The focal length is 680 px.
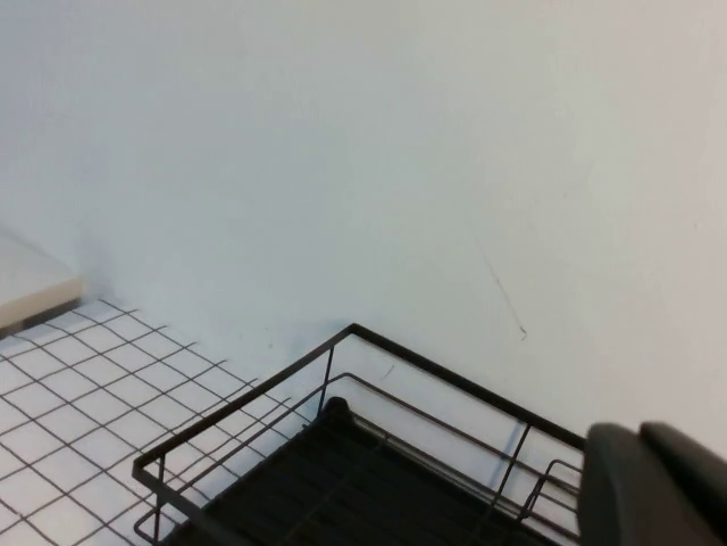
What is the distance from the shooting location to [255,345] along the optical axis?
2.316ft

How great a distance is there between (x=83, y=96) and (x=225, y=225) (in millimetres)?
204

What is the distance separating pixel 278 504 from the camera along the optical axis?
1.839ft

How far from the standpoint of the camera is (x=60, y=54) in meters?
0.697

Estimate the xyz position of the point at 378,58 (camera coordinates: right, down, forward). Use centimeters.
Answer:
(1.9, -17.1, 53.0)

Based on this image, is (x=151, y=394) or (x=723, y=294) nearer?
(x=723, y=294)

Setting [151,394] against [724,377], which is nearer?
[724,377]

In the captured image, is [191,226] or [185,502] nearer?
[185,502]

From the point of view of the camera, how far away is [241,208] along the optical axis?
2.139ft

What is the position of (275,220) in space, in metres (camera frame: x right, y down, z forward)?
(-0.073, -0.057, 0.637)

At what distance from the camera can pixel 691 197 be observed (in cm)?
45.3

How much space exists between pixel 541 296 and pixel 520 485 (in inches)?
7.28

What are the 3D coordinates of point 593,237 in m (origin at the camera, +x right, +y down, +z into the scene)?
(0.171, -0.032, 0.494)

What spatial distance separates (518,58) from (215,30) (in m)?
0.270

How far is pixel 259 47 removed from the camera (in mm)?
580

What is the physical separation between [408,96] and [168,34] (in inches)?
9.60

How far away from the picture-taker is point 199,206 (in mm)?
679

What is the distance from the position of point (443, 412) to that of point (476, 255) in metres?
0.158

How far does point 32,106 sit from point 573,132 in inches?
22.56

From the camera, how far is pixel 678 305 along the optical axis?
0.482 m

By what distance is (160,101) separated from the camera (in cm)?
65.7
